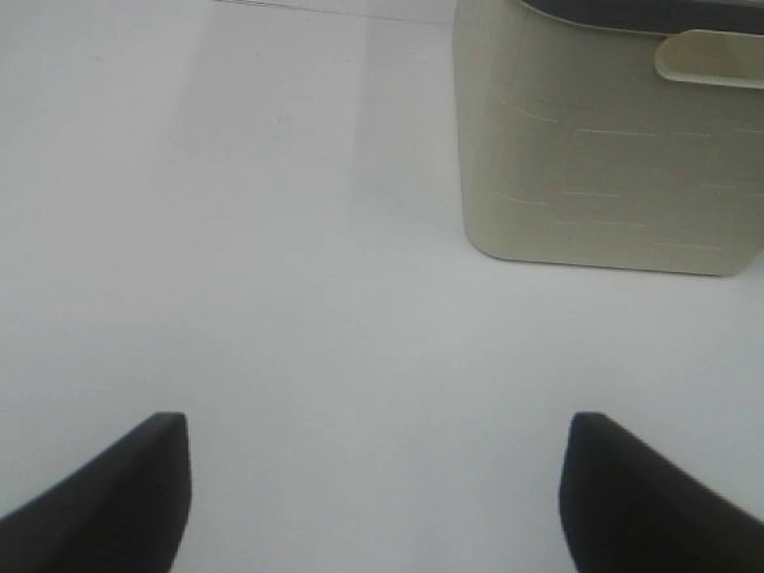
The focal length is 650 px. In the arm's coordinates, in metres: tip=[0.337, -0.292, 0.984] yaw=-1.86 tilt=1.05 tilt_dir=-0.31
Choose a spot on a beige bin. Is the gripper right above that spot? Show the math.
Beige bin: at (619, 144)
Spot straight below the gripper: below the image
Offset right in the image ≈ 0.129 m
Offset up in the image ≈ 0.214 m
Image right, in the arm's axes = (cos(yaw), sin(yaw)) = (cos(-1.86), sin(-1.86)) = (-0.285, -0.958)
Image up, in the arm's axes = (-sin(yaw), cos(yaw)) = (0.958, -0.285)
Move = offset right × image right + offset up × image up = 0.129 × (-0.285, -0.958) + 0.214 × (0.958, -0.285) = (0.168, -0.185) m
Target = tip + move = (0.337, -0.292) + (0.168, -0.185) = (0.505, -0.477) m
Length of the move = √(0.168² + (-0.185)²) = 0.250 m
Lined up (within 0.02 m)? 0.250 ≥ 0.02, so no
